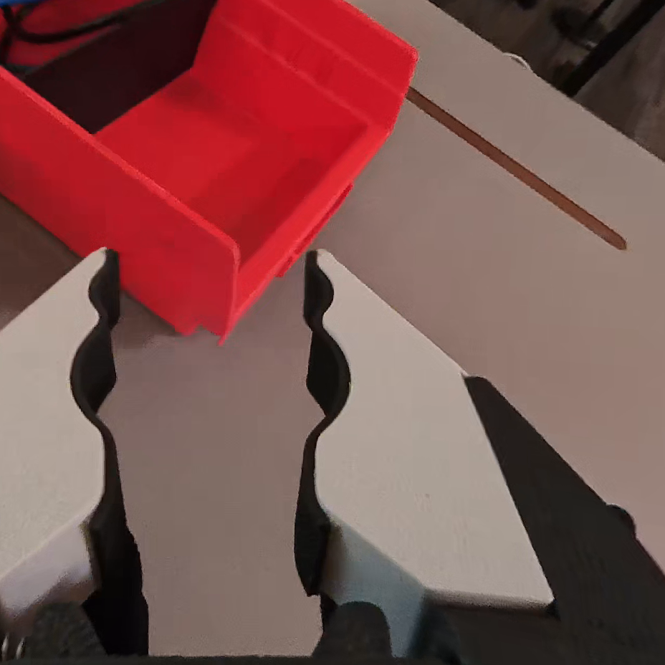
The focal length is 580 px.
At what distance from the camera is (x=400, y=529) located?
0.241ft

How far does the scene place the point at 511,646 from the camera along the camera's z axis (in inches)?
2.55

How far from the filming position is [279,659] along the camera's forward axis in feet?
0.181

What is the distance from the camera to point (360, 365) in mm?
99

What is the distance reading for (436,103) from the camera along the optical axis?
0.539 metres

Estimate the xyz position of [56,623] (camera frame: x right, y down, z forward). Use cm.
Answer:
(-2.9, 3.0, 5.6)

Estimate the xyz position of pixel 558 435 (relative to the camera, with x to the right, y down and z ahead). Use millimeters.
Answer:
(132, 62, 407)

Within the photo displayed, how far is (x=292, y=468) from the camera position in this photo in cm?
30.8

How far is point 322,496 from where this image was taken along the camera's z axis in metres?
0.075

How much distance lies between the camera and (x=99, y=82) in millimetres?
310

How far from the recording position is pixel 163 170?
0.358 m
